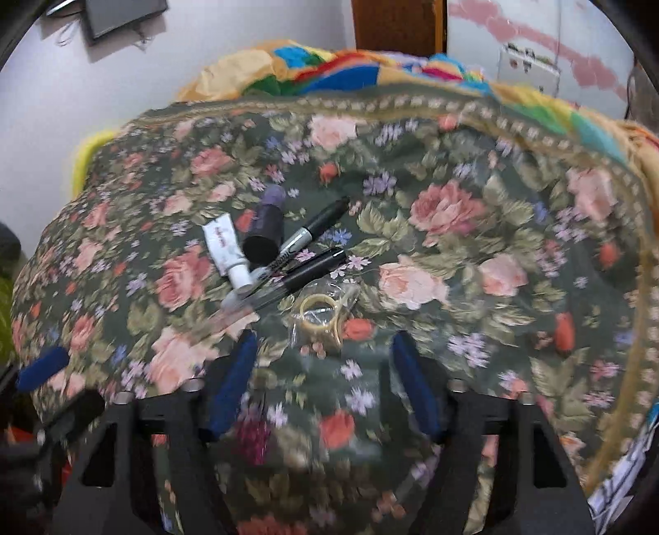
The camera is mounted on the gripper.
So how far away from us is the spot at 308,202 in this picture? roughly 214 millimeters
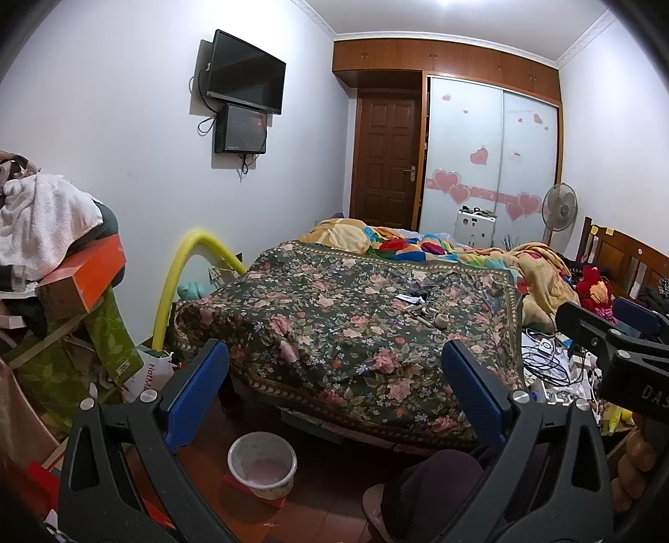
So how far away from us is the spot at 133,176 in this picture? roughly 788 millimeters
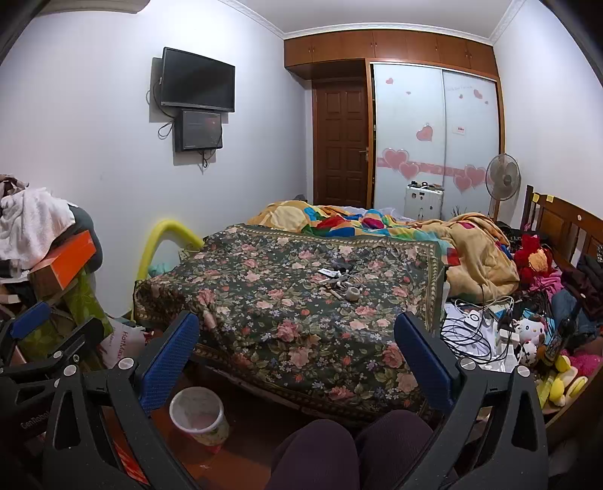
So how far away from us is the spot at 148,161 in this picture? roughly 1102 millimeters
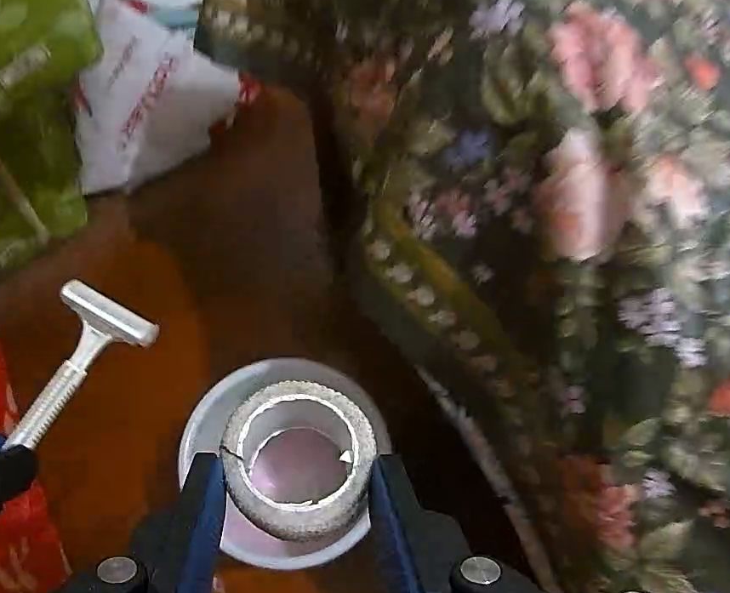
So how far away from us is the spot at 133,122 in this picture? roughly 688 millimeters
